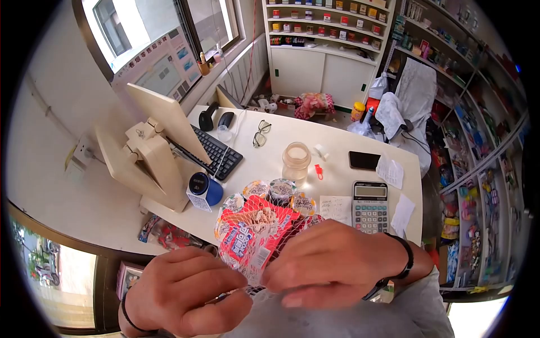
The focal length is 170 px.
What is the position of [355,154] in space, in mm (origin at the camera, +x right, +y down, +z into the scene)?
(337, -77, 643)

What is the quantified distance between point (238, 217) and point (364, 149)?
0.606m

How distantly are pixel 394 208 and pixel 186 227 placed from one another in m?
0.801

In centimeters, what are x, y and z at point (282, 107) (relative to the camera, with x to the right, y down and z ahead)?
(13.9, -83.6, 209.0)

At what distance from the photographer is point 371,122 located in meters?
1.830

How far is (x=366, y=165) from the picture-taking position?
24.59 inches

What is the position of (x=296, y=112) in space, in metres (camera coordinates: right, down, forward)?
(0.285, -0.704, 1.906)

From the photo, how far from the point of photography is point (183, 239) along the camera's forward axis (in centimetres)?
107.1

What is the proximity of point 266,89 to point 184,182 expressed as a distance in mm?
1907

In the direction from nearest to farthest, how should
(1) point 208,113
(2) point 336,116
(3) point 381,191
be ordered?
1. (3) point 381,191
2. (1) point 208,113
3. (2) point 336,116

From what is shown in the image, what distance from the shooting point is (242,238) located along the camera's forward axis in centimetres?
25.4

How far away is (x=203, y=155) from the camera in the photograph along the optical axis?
447 millimetres

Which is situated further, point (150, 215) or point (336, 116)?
point (336, 116)

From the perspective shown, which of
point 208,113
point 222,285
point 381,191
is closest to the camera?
point 222,285

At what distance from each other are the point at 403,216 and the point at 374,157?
0.271 meters

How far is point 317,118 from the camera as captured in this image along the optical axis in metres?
2.025

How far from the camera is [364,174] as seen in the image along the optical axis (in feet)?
2.015

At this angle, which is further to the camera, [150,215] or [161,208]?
[150,215]

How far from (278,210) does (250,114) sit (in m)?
0.639

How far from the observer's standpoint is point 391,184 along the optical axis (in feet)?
1.926

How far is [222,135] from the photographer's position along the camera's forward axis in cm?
71.2

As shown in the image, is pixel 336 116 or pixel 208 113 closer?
pixel 208 113

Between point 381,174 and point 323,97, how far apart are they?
1.531 m
